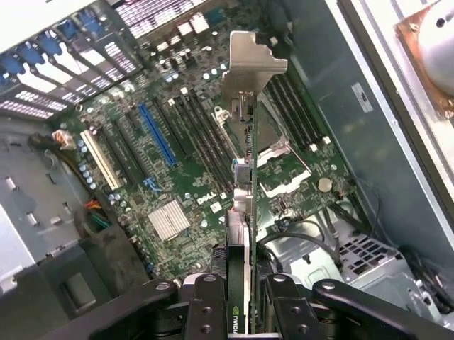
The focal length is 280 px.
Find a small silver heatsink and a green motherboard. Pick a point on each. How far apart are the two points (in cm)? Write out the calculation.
Small silver heatsink: pixel (168, 218), depth: about 37.5 cm
Green motherboard: pixel (177, 177), depth: about 38.0 cm
Difference across the image: about 5.7 cm
Depth difference = 38.0 - 37.5 = 0.5 cm
Straight-line distance = sqrt(difference across the image^2 + depth difference^2) = sqrt(5.7^2 + 0.5^2) = 5.7 cm
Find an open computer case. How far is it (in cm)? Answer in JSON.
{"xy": [397, 162], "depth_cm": 25.8}
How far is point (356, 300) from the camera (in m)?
0.090
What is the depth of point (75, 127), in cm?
37.5
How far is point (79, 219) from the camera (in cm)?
31.3
